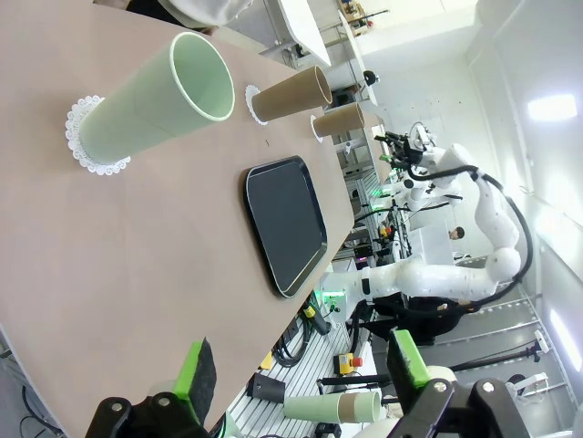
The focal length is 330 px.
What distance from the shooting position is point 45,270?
0.238 meters

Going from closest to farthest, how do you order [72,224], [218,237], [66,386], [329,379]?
[66,386], [72,224], [218,237], [329,379]

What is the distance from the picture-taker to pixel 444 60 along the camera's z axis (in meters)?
4.518

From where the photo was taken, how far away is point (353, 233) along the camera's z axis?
300.7 centimetres

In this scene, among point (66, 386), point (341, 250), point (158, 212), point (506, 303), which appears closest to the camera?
point (66, 386)

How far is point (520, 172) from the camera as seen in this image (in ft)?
11.229

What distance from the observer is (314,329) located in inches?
42.28

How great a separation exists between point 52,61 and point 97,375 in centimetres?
33.4

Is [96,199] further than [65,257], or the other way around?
[96,199]

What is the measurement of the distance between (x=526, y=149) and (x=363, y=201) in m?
2.185

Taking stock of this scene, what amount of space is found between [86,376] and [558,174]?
3.433 m

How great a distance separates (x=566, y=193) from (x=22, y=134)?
3.393 metres

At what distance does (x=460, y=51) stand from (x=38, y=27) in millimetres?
5240

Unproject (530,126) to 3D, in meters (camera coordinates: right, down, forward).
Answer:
(2.515, -1.004, 2.734)

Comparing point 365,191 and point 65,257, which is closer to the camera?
point 65,257

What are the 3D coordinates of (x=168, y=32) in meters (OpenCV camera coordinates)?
(-0.203, -0.313, 0.458)

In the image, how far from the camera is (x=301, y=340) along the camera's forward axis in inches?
38.50

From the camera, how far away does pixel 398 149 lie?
1141 millimetres

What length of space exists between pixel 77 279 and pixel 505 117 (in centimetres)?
462.9

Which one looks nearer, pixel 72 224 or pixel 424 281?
pixel 72 224

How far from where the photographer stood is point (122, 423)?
0.073 m

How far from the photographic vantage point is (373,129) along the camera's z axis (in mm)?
2546

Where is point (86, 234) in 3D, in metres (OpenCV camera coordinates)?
(-0.207, 0.013, 0.289)
